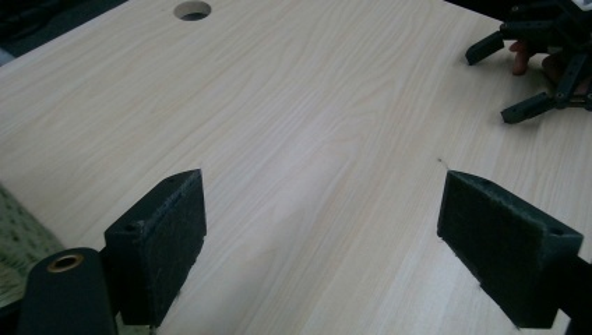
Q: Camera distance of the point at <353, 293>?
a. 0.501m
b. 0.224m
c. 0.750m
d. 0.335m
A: b
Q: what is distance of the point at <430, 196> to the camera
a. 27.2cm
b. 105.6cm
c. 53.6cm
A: a
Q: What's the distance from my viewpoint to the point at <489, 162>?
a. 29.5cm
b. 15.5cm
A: a
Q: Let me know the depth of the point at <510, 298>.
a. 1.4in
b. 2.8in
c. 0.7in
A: b
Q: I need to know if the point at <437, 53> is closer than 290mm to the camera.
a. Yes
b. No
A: b
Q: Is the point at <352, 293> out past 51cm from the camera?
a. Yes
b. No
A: b
